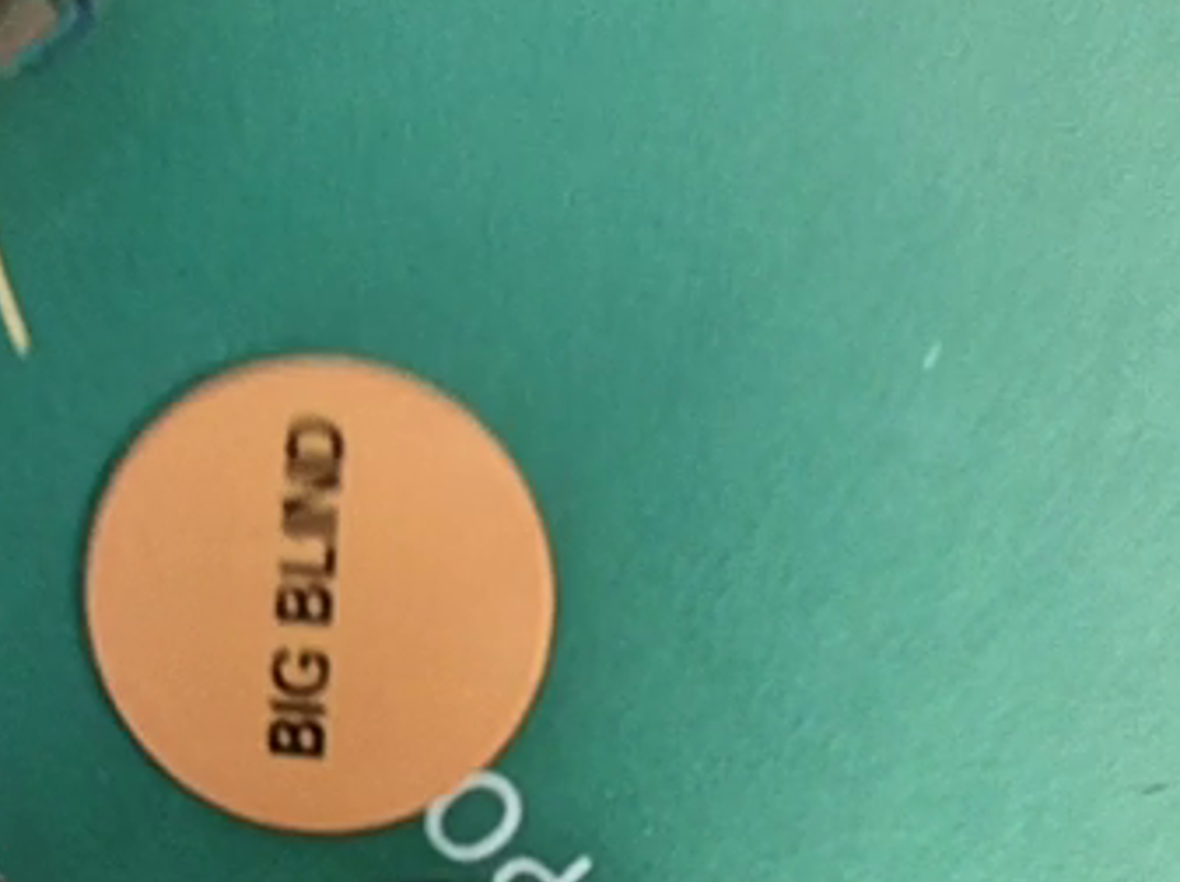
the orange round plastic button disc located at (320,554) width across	0.049 m
